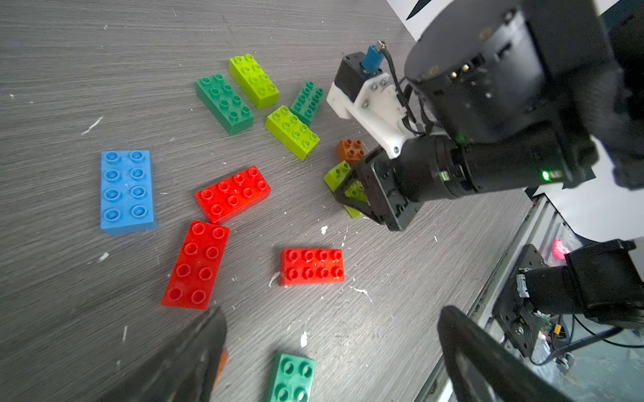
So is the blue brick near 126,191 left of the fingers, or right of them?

left

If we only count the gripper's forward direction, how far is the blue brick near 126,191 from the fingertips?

10.0 centimeters

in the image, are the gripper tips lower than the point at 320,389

no

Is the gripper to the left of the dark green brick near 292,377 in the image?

no

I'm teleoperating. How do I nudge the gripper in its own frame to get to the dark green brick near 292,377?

2.8 centimeters left, 11.7 centimeters down, 3.6 centimeters forward

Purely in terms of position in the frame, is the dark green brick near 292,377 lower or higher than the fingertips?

lower

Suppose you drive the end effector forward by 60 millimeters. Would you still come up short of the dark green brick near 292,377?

no

